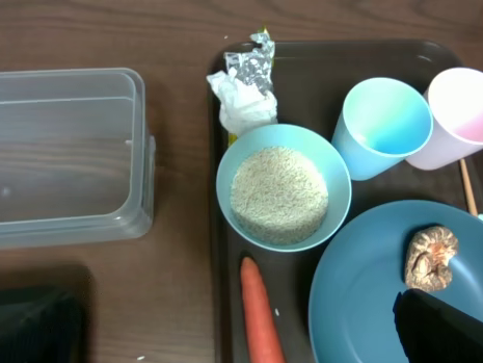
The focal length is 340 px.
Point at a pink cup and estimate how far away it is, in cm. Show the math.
Position in the image: (471, 103)
Endpoints: (455, 160), (480, 72)
Size in the image = sqrt((480 - 455)^2 + (160 - 72)^2) = 91 px
Physical size: about 8.1 cm
Distance from the camera = focal length * physical size / size in the image = 340 * 8.1 / 91 = 30.3 cm
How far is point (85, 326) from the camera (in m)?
0.30
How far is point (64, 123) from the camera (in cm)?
33.7
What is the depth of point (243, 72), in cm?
36.3
